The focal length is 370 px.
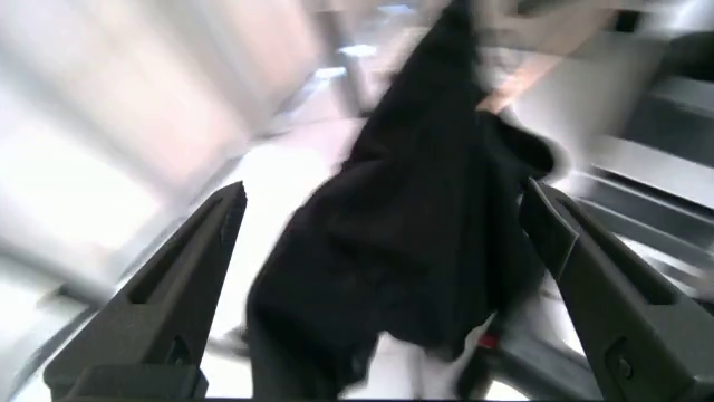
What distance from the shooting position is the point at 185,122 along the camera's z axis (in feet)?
4.833

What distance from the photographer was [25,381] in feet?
4.323

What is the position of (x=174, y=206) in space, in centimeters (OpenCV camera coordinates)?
(-78.3, 1.4, 155.0)

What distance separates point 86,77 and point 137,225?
1.938ft

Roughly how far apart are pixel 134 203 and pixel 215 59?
25.75 inches

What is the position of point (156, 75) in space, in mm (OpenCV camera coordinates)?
(-728, -465, 1304)

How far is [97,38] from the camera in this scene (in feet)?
3.672

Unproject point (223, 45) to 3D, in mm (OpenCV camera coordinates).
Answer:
(-520, -619, 1407)

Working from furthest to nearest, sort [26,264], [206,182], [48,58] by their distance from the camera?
[206,182] → [26,264] → [48,58]

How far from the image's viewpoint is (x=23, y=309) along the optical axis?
1.244m

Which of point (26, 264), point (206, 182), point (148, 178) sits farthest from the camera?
point (206, 182)

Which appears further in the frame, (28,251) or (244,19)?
(244,19)

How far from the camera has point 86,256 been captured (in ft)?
4.434

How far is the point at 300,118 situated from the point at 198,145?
486 millimetres

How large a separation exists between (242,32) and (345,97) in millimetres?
533

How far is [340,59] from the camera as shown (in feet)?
6.264

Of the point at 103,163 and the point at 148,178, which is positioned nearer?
the point at 103,163

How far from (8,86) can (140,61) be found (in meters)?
0.369

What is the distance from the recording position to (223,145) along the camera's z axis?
1.633 m

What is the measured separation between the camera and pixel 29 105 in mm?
1044

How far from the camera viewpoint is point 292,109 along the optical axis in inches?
70.68

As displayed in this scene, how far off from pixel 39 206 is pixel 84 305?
1.466 ft

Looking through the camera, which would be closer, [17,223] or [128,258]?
[17,223]
